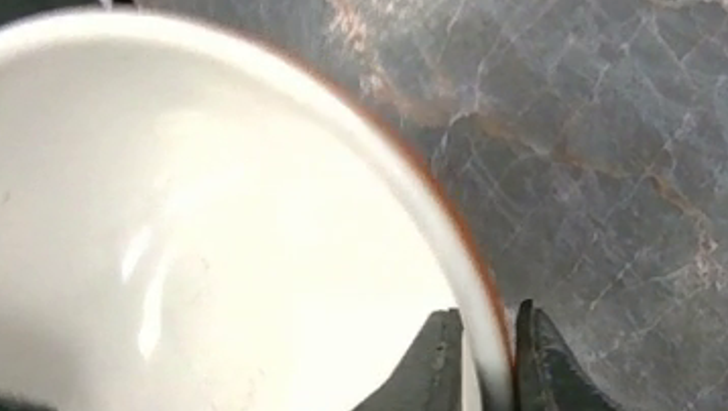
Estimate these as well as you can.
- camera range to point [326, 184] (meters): 0.16
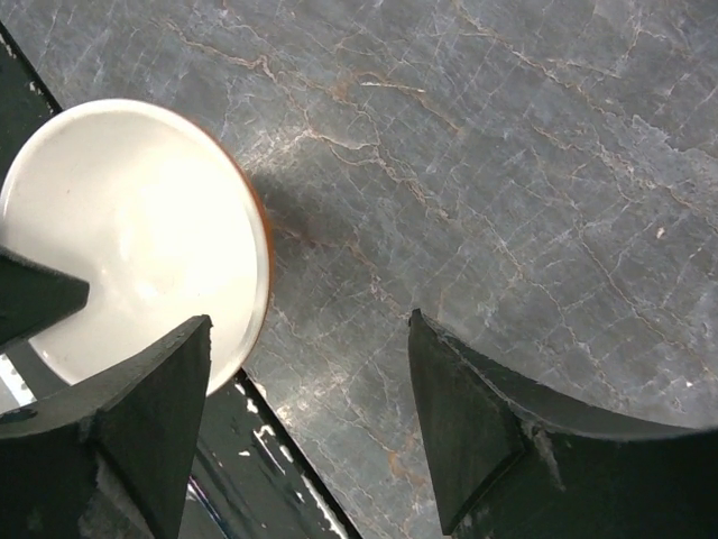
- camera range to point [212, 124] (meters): 0.27
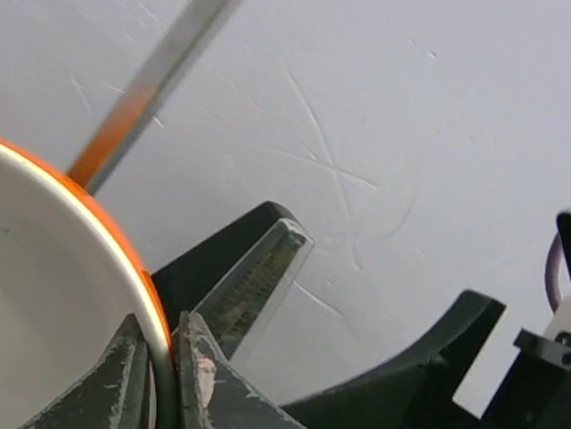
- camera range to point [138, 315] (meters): 0.12
